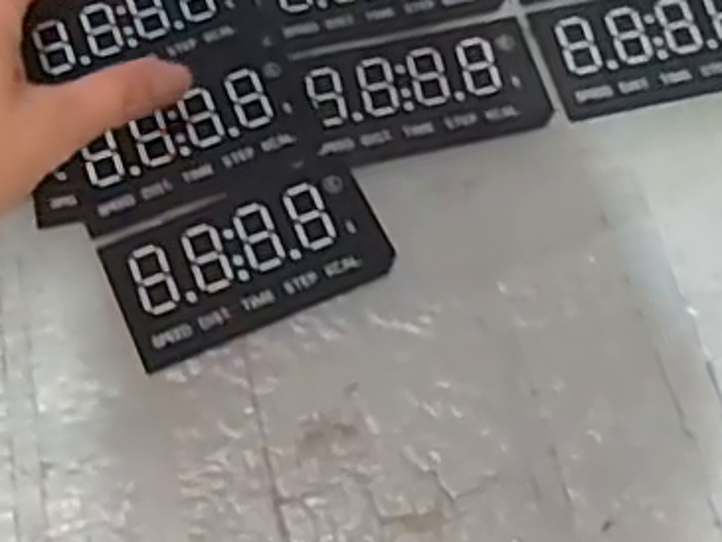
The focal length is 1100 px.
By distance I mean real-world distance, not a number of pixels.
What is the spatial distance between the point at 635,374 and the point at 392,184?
100mm

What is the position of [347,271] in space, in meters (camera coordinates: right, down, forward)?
(-0.005, 0.000, 0.371)

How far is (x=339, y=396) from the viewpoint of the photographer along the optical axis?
0.353 m

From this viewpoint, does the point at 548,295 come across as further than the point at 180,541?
Yes

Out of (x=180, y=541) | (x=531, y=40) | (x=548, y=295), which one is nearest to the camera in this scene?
(x=180, y=541)

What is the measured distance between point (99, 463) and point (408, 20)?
0.648 feet

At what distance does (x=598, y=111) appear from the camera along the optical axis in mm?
400

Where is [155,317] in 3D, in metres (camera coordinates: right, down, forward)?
(-0.068, 0.015, 0.359)

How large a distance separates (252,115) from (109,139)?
0.052 m

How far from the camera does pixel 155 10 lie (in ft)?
1.349

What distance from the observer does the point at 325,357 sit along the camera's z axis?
0.359m

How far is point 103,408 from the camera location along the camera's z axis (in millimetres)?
347

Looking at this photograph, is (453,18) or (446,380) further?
(453,18)

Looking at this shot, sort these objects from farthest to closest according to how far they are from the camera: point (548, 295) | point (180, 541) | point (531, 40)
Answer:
point (531, 40) > point (548, 295) > point (180, 541)

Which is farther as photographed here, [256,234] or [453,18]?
[453,18]

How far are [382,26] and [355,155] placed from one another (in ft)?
0.188

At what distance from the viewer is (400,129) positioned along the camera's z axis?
395 millimetres

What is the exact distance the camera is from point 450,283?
37.2 cm

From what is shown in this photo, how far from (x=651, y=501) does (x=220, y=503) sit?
0.130 m

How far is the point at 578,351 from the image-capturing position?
366mm

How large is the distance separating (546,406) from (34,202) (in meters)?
0.184

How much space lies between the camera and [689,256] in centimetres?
37.8

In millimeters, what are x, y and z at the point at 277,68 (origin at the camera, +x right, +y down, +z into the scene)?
(-31, -75, 402)
